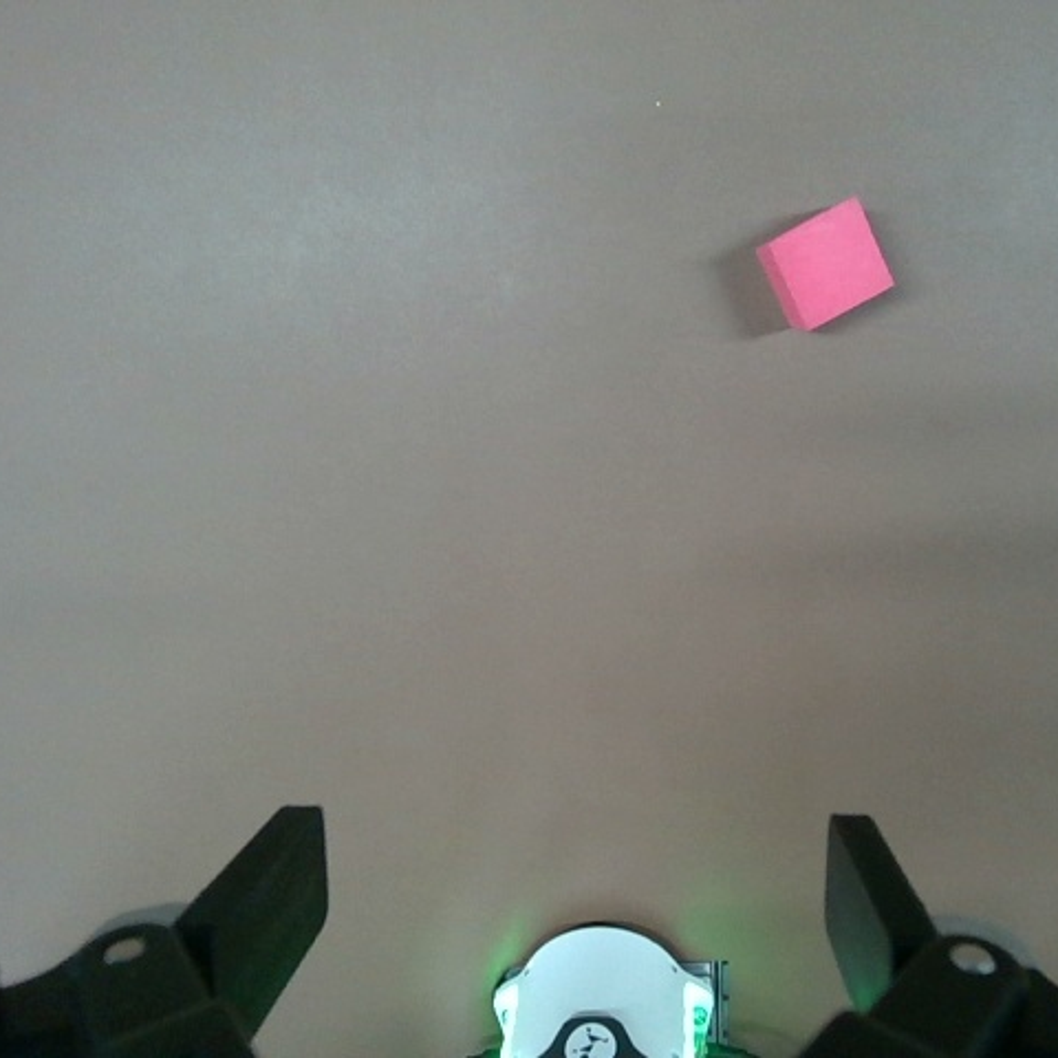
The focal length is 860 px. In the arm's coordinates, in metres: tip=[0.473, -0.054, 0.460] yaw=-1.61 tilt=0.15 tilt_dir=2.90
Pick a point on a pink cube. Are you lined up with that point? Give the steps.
Pink cube: at (827, 270)
Where the gripper would land: (634, 476)
Error right in the picture ≈ 0.122 m
Error up in the picture ≈ 0.136 m
Picture right, in the arm's axes = (cos(yaw), sin(yaw)) = (cos(-1.61), sin(-1.61)) = (-0.039, -0.999)
Picture up, in the arm's axes = (-sin(yaw), cos(yaw)) = (0.999, -0.039)
Move = error right × picture right + error up × picture up = 0.122 × (-0.039, -0.999) + 0.136 × (0.999, -0.039) = (0.131, -0.127) m
New position = tip + move = (0.473, -0.054) + (0.131, -0.127) = (0.604, -0.181) m
Distance to move = √(0.131² + (-0.127)²) = 0.182 m
Lined up (within 0.02 m)? 0.182 ≥ 0.02, so no
